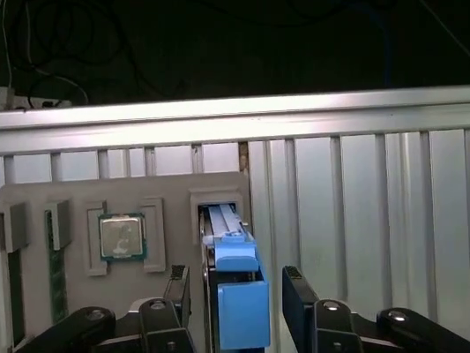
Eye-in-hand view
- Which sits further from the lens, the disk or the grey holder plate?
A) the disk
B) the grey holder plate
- B
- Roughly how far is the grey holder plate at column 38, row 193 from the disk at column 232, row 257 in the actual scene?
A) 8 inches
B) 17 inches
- A
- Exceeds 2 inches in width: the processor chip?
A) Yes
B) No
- B
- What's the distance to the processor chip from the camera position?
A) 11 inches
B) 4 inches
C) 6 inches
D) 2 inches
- A
